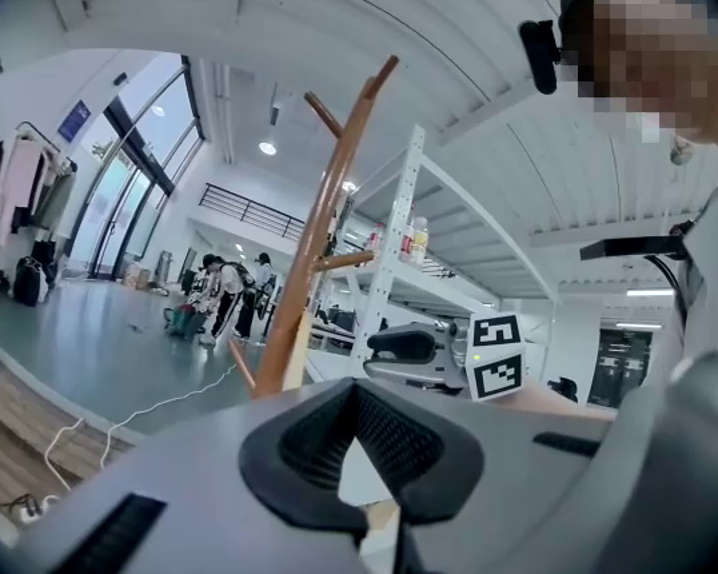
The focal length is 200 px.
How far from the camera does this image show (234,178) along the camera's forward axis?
17.507 feet

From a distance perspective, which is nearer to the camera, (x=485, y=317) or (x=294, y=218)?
(x=485, y=317)

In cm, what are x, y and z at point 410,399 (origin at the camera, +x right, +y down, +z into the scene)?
(2.3, 5.0, 8.2)

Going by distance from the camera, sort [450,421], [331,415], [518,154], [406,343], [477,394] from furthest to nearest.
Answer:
[518,154], [406,343], [477,394], [331,415], [450,421]

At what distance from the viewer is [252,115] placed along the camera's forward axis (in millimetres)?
3487

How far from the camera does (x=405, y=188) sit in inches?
22.84

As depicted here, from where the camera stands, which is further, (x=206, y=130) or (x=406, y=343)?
(x=206, y=130)

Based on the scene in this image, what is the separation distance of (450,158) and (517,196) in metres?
0.96

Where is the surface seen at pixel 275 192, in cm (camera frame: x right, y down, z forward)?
(-267.9, -304.7, 586.7)

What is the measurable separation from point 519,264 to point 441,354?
4.561 feet

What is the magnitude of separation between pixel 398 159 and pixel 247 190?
21.576ft

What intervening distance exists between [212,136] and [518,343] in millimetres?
7069

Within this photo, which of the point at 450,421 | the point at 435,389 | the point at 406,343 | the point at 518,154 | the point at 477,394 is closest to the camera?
the point at 450,421

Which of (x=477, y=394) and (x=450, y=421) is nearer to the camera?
(x=450, y=421)

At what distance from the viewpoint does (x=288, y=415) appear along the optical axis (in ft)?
0.22

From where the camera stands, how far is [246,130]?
12.985 ft

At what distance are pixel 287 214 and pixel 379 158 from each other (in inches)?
189.12

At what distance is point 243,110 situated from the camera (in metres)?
3.33

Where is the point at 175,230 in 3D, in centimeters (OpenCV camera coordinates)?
(-509.5, -158.0, 431.6)

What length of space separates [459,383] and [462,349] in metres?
0.04

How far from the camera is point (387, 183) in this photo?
0.81 metres

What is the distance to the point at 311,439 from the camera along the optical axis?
0.07 meters

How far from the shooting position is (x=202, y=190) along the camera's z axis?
4.84m
